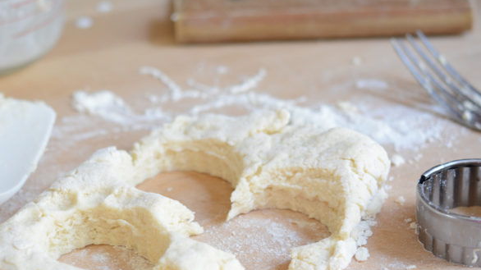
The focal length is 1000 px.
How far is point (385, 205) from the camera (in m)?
0.52
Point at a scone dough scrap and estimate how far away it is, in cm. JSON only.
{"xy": [168, 225], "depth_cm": 48.4}
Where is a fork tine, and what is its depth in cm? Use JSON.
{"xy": [425, 78], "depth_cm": 61.4}
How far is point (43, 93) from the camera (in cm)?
63.0
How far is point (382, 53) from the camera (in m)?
0.66
